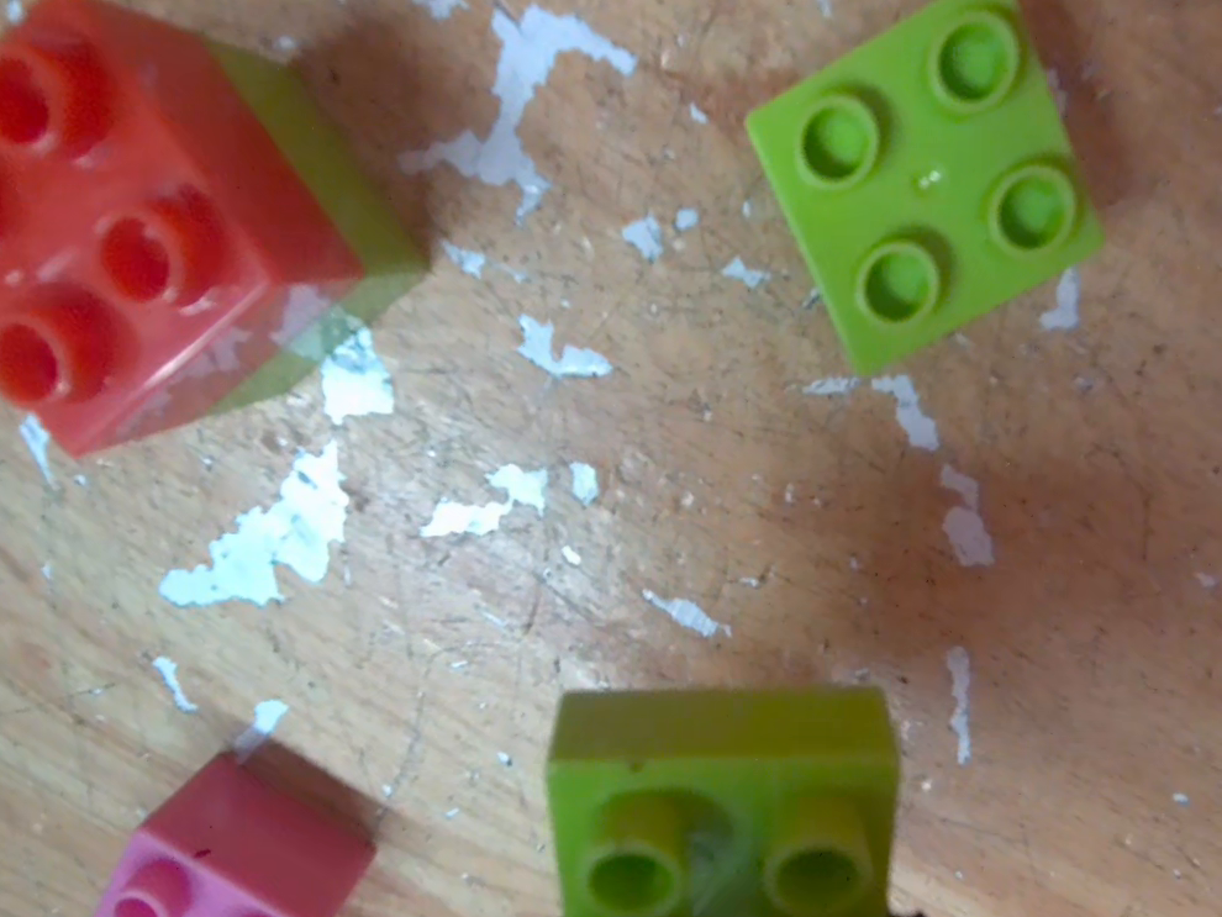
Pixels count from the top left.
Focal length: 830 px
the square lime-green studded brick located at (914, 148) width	32 millimeters.
